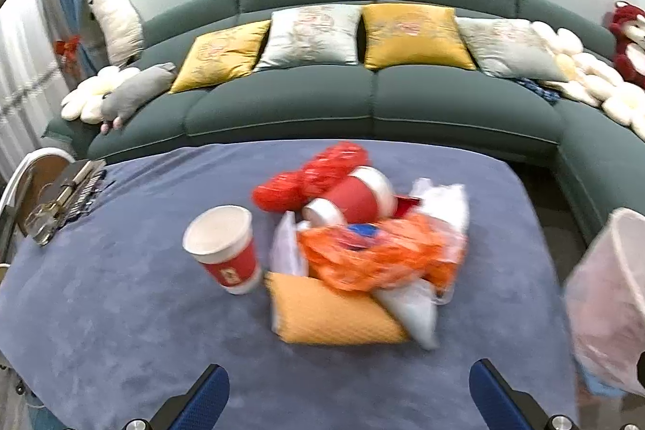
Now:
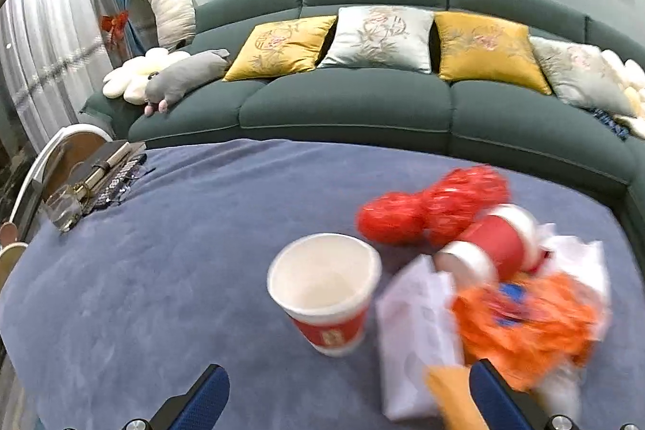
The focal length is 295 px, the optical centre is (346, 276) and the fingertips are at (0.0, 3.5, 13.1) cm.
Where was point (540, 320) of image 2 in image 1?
[383, 247]
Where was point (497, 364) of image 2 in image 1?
[329, 274]
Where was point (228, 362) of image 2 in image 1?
[171, 310]
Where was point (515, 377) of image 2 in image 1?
[344, 283]
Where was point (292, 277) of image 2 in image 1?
[198, 236]
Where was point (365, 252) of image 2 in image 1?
[242, 212]
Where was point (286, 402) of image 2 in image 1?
[208, 330]
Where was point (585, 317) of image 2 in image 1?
[432, 242]
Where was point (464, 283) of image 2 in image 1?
[317, 226]
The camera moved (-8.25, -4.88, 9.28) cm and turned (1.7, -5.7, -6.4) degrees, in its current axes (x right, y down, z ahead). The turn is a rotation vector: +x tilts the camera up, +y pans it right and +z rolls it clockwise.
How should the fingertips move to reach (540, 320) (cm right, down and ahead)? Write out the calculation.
Same point in image 1: (383, 247)
Lens distortion: too large to triangulate
Depth ≈ 19.0 cm
Right of the camera ≈ 15.0 cm
Down from the camera ≈ 3.4 cm
Offset = (right, down, depth) − fingertips = (15.0, 3.4, 19.0) − (0.0, 3.5, 13.1) = (15.0, -0.1, 5.9) cm
Between the fingers? no
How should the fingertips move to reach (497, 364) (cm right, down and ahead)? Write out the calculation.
Same point in image 1: (329, 274)
Lens distortion: too large to triangulate
Depth ≈ 15.8 cm
Right of the camera ≈ 9.3 cm
Down from the camera ≈ 5.4 cm
Offset = (right, down, depth) − fingertips = (9.3, 5.4, 15.8) − (0.0, 3.5, 13.1) = (9.3, 1.9, 2.7) cm
Between the fingers? no
